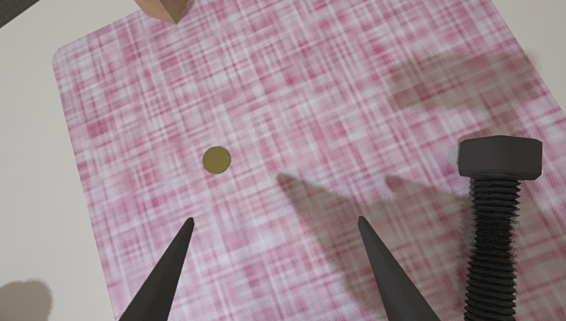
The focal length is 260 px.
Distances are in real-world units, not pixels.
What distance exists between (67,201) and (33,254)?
1.69 inches

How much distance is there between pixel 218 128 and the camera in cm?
17.7

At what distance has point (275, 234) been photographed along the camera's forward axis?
0.533ft

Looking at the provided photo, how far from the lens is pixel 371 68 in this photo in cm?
17.5

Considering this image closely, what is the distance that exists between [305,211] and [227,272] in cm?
6.1

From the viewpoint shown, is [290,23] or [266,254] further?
[290,23]

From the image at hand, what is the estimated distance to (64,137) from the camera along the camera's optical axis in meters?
0.186

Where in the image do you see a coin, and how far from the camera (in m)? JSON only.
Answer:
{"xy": [216, 160], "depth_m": 0.171}

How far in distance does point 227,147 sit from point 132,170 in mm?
69

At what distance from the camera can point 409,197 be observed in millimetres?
160

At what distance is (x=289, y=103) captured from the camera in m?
0.176

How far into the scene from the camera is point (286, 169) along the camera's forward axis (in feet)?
0.554

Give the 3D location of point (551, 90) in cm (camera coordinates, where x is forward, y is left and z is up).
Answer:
(16.5, -15.7, 4.1)

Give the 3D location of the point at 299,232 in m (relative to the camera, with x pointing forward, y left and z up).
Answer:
(0.162, -0.010, -0.044)

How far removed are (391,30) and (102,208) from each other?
0.751 ft

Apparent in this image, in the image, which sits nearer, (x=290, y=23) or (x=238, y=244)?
(x=238, y=244)

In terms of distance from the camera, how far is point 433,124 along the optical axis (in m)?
0.166

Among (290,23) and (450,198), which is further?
(290,23)

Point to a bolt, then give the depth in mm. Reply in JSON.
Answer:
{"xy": [493, 227], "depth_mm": 134}
